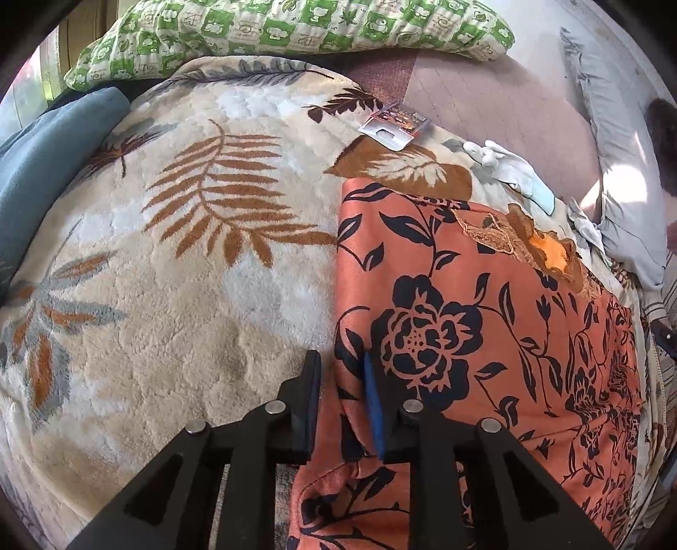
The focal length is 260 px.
Measured from the camera, the closer of point x=218, y=179 and the orange floral garment seen at x=465, y=330 is the orange floral garment seen at x=465, y=330.
Of the small carded packet seen at x=393, y=125 and point x=369, y=350, the one in front from the camera's view is point x=369, y=350.
Out of point x=408, y=95 and the cream leaf-print blanket seen at x=169, y=262, the one further from the camera is point x=408, y=95.
Of point x=499, y=206 and point x=377, y=365, the shallower in depth is point x=377, y=365.
The depth of point x=416, y=165 is 9.5 in.
